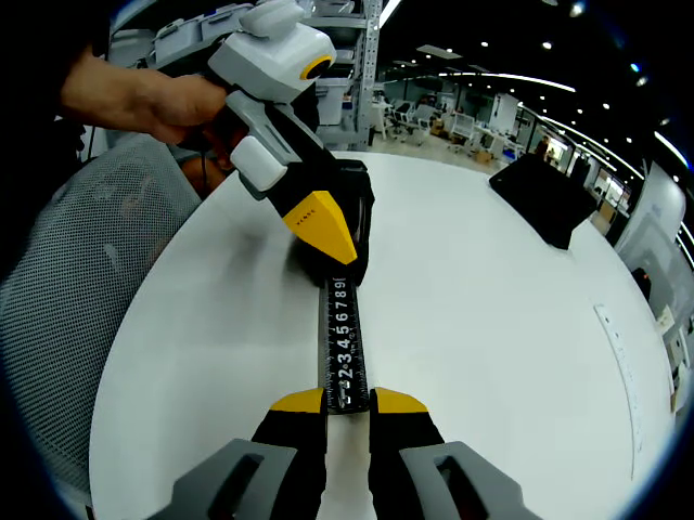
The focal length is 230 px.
Input: What width must the gripper clear to close on the tape measure at (345, 385)? No need to be exact.
Output: around 2 cm
Input: Guess how far the tape measure at (345, 385) is from the lens. No need to be exact.
Output: around 11 cm
